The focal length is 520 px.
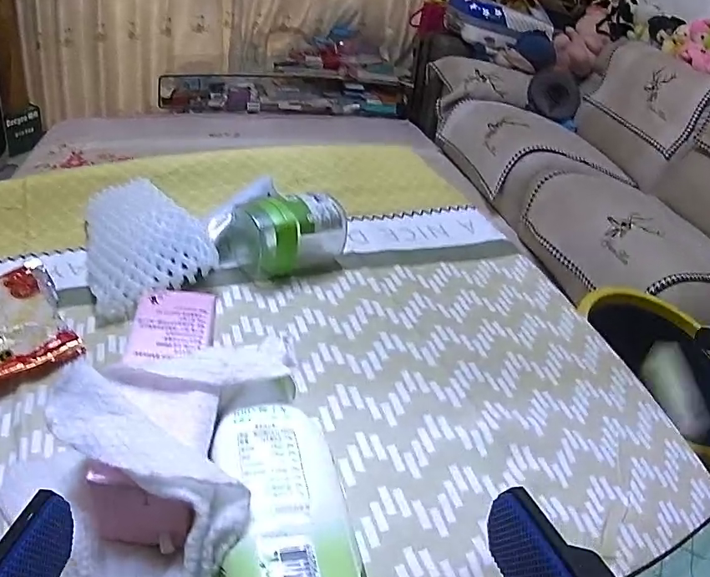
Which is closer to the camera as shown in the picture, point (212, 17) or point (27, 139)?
point (27, 139)

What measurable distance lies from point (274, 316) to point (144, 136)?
203.9cm

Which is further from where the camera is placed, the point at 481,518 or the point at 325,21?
the point at 325,21

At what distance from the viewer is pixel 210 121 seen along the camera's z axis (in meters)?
2.247

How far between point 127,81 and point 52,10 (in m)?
0.620

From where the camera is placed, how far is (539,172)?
1.551m

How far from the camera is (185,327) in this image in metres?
0.232

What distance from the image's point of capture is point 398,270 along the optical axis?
39.3 cm

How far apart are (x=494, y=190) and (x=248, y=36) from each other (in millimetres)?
1735

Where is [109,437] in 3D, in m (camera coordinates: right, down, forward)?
(-0.086, 0.052, 0.161)

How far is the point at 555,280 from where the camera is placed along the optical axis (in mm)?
1449

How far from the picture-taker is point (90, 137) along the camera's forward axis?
2.022 metres

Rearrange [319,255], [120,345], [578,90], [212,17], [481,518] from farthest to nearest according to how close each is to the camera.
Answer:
[212,17] > [578,90] > [319,255] > [120,345] > [481,518]

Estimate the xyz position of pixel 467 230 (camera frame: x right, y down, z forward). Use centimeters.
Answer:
(10.3, -5.5, 46.3)

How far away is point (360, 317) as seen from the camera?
1.119 feet

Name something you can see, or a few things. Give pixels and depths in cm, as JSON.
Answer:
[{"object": "table", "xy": [446, 375], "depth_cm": 30.9}]

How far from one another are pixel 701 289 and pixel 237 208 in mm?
1153

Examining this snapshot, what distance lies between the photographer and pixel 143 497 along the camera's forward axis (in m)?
0.164
